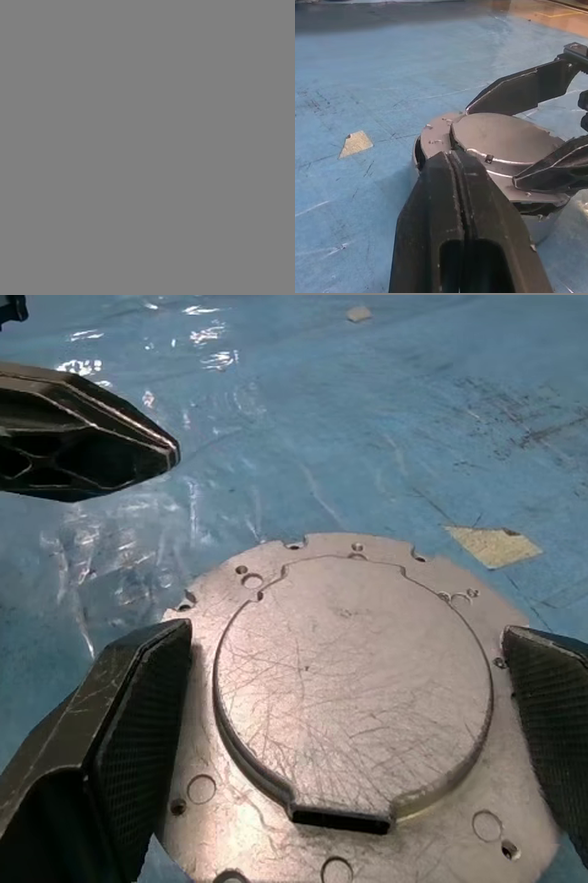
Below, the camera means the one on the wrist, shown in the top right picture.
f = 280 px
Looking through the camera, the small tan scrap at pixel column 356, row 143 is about 8.3 inches away.
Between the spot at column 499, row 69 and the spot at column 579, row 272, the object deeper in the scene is the spot at column 499, row 69.
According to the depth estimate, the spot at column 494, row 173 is 5.6 inches from the camera.
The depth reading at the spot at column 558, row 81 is 7.2 inches.
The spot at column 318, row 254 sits 5.3 inches from the camera.
